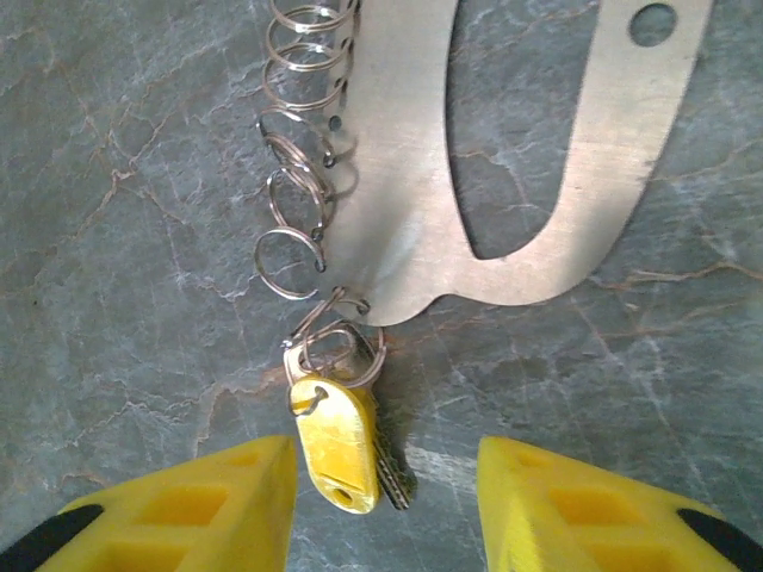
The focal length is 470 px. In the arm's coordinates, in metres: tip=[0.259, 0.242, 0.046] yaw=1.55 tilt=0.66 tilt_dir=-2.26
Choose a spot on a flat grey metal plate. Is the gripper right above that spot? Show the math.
Flat grey metal plate: at (405, 156)
Going straight down, the gripper lands at: (447, 413)
Gap right in the picture ≈ -0.011 m
Gap up in the picture ≈ 0.066 m
Picture right, in the arm's axes = (cos(yaw), sin(yaw)) = (cos(1.55), sin(1.55)) = (0.021, 1.000)
Picture up, in the arm's axes = (-sin(yaw), cos(yaw)) = (-1.000, 0.021)
Move = gap right × picture right + gap up × picture up = -0.011 × (0.021, 1.000) + 0.066 × (-1.000, 0.021) = (-0.066, -0.010) m
Target = tip + move = (0.259, 0.242) + (-0.066, -0.010) = (0.193, 0.232) m
Length of the move = √((-0.066)² + (-0.010)²) = 0.067 m
Lined up (within 0.02 m)? 0.067 ≥ 0.02, so no
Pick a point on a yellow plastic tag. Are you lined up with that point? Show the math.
Yellow plastic tag: at (336, 447)
Going straight down, the gripper lands at: (447, 413)
Gap right in the picture ≈ -0.025 m
Gap up in the picture ≈ -0.010 m
Picture right, in the arm's axes = (cos(yaw), sin(yaw)) = (cos(1.55), sin(1.55)) = (0.021, 1.000)
Picture up, in the arm's axes = (-sin(yaw), cos(yaw)) = (-1.000, 0.021)
Move = gap right × picture right + gap up × picture up = -0.025 × (0.021, 1.000) + (-0.010) × (-1.000, 0.021) = (0.009, -0.025) m
Target = tip + move = (0.259, 0.242) + (0.009, -0.025) = (0.268, 0.217) m
Length of the move = √(0.009² + (-0.025)²) = 0.027 m
Lined up (within 0.02 m)? 0.027 ≥ 0.02, so no
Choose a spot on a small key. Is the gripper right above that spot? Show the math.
Small key: at (394, 471)
Going straight down, the gripper lands at: (447, 413)
Gap right in the picture ≈ -0.014 m
Gap up in the picture ≈ -0.017 m
Picture right, in the arm's axes = (cos(yaw), sin(yaw)) = (cos(1.55), sin(1.55)) = (0.021, 1.000)
Picture up, in the arm's axes = (-sin(yaw), cos(yaw)) = (-1.000, 0.021)
Move = gap right × picture right + gap up × picture up = -0.014 × (0.021, 1.000) + (-0.017) × (-1.000, 0.021) = (0.017, -0.014) m
Target = tip + move = (0.259, 0.242) + (0.017, -0.014) = (0.276, 0.228) m
Length of the move = √(0.017² + (-0.014)²) = 0.022 m
Lined up (within 0.02 m)? 0.022 ≥ 0.02, so no
